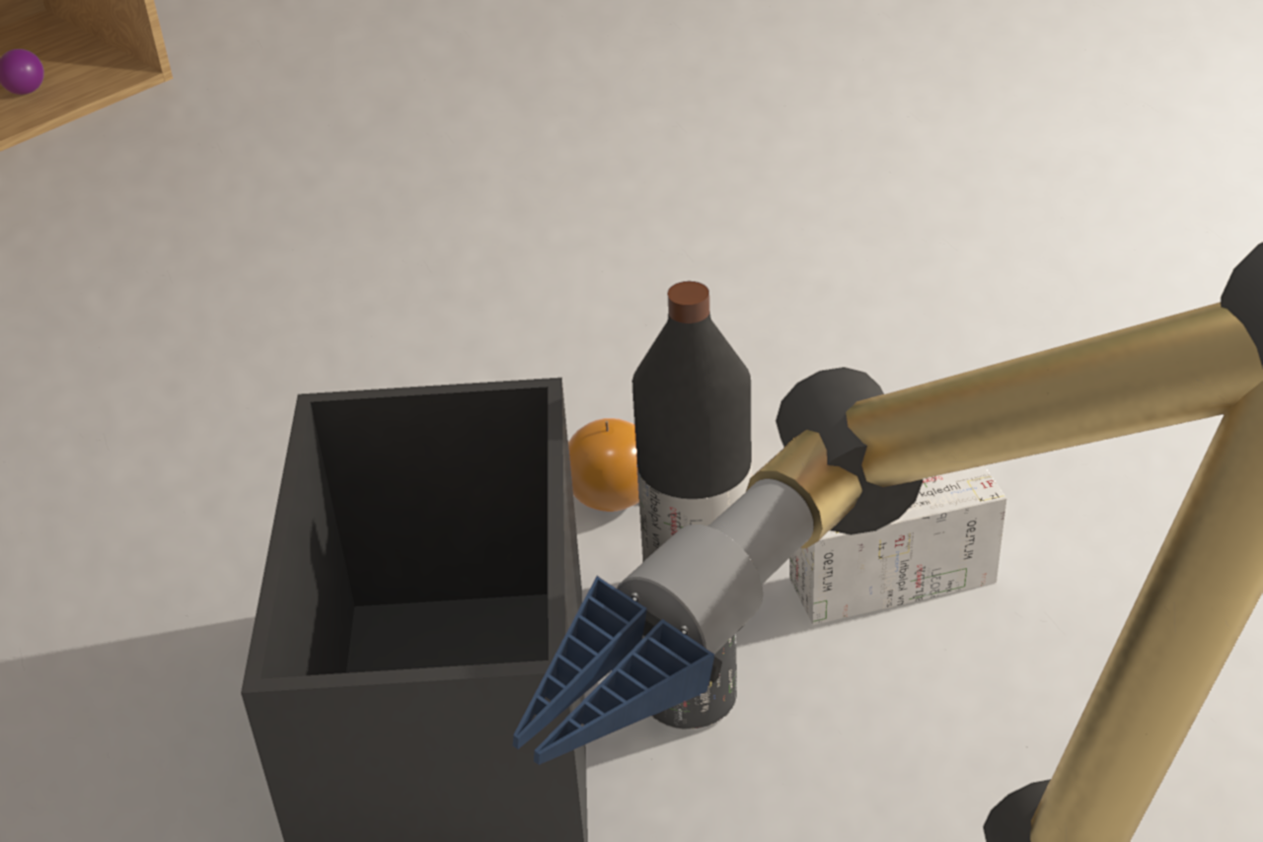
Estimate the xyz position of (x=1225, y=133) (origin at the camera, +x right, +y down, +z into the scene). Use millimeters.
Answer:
(686, -332, 1918)

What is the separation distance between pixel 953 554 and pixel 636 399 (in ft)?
1.01

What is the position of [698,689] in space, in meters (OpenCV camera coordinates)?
(0.036, 0.144, 0.892)

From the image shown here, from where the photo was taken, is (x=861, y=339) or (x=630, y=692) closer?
(x=630, y=692)

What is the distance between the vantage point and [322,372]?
5.392ft

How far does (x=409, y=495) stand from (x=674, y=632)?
0.47 metres

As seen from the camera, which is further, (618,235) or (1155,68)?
(1155,68)

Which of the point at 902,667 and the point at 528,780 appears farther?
the point at 902,667

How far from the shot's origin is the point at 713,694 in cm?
124.1

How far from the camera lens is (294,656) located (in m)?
1.13

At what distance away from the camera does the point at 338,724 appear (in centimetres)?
104.1

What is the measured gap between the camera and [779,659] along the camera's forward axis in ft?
4.32

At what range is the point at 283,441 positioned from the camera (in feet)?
5.12

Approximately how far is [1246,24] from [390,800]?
1598 mm

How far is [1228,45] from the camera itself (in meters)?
2.09

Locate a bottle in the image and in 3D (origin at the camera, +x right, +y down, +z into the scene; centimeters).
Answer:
[690, 421], at (4.2, 0.0, 118.9)

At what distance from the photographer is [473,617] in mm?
1364

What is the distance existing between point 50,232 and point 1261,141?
1.38 m
